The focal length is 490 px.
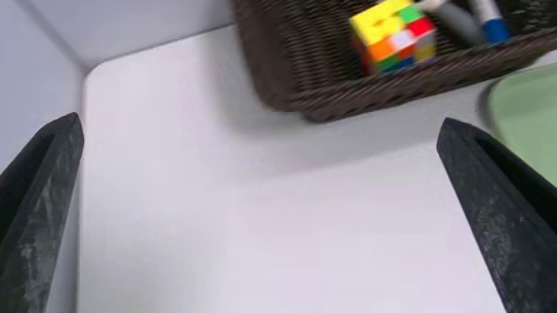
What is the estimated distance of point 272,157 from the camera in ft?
1.66

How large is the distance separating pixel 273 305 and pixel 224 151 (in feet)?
0.55

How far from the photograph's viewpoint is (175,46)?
60.2 cm

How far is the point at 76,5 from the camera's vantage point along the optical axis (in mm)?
528

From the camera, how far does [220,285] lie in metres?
0.46

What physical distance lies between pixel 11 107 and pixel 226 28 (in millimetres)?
268

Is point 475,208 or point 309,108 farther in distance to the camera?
point 309,108

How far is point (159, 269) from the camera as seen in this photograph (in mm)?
475

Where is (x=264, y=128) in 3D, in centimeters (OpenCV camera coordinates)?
(-1.6, -3.0, 52.3)

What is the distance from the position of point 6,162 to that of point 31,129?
60 mm

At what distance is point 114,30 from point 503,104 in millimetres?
428

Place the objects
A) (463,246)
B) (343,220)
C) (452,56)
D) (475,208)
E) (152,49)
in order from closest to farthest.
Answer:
(475,208)
(452,56)
(463,246)
(343,220)
(152,49)

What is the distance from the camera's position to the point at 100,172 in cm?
54.1

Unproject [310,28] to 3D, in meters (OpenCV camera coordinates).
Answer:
(0.034, -0.143, 0.553)

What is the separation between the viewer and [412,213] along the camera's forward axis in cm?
45.3

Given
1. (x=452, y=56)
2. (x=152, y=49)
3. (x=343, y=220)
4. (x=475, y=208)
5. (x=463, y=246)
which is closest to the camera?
(x=475, y=208)

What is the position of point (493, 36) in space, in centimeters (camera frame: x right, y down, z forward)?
(19.5, -11.0, 47.0)

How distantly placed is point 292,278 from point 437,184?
0.15 metres

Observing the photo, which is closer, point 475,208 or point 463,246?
point 475,208

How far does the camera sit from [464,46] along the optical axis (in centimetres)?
50.5

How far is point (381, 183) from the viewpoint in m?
0.47

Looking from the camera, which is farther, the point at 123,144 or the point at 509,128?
the point at 123,144

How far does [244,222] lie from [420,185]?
0.17 metres
